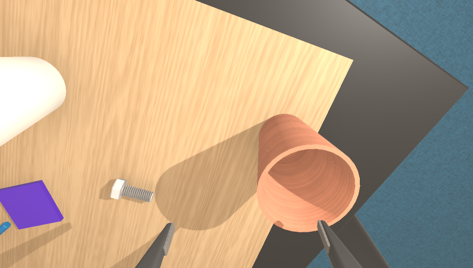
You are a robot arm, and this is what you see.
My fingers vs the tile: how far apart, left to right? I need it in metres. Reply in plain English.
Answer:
That's 0.220 metres left.
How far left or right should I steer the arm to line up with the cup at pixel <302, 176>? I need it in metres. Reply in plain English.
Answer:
About 0.051 metres right.
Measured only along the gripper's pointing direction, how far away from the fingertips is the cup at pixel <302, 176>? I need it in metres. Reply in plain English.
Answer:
0.073 metres from the fingertips.
